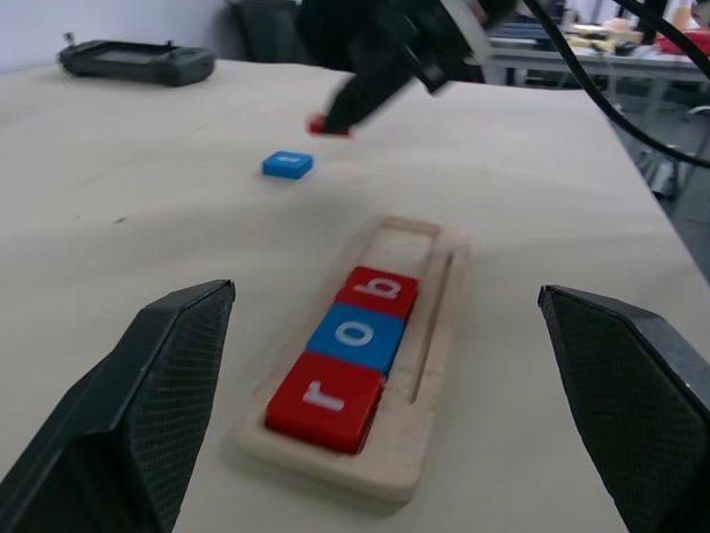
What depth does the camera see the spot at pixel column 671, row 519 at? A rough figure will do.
Approximately 6 cm.

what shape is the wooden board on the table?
a long rectangle with rounded corners

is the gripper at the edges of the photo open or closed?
it's open

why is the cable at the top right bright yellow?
the cable at the top right isn't yellow, it's black.

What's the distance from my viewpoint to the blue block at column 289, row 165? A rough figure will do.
Approximately 36 cm.

